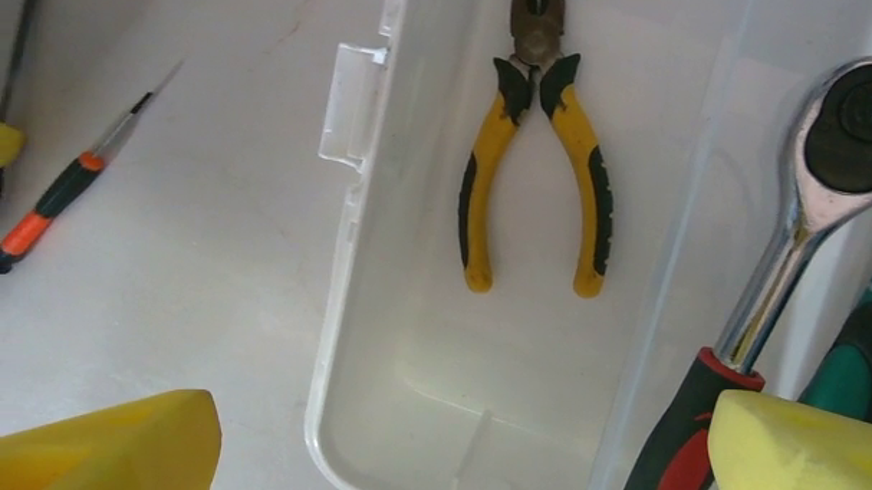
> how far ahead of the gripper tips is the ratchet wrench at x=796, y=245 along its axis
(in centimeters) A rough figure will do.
6 cm more.
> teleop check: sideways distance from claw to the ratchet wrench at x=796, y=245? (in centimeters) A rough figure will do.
8 cm to the right to line up with the ratchet wrench at x=796, y=245.
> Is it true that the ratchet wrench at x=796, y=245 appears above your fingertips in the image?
Yes.
